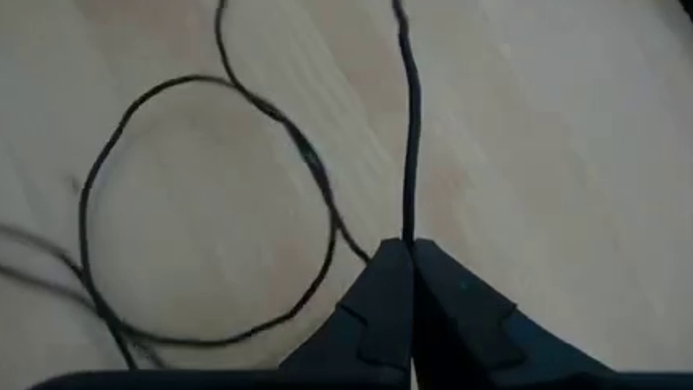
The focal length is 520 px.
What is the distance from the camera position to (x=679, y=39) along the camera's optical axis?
0.287 metres

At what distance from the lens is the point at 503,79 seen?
249 millimetres

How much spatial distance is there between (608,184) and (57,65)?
0.247 meters

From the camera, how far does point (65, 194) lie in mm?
188

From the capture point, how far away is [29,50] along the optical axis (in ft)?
0.645

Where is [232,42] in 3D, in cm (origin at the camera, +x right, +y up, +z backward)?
(-4.8, 6.4, -21.8)

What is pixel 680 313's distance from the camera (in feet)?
0.794

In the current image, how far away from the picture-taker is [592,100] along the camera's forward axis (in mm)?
260

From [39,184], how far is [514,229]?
0.190 metres

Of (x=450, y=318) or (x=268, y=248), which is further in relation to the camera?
(x=268, y=248)

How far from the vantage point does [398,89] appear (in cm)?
23.3

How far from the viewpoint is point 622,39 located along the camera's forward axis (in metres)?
0.276

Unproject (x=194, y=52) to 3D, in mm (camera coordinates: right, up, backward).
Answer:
(-62, 59, -213)

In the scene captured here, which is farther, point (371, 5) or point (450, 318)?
point (371, 5)

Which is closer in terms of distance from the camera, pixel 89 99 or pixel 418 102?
pixel 89 99

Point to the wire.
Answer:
(406,208)

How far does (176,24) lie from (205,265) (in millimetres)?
99

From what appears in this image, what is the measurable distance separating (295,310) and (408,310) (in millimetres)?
131
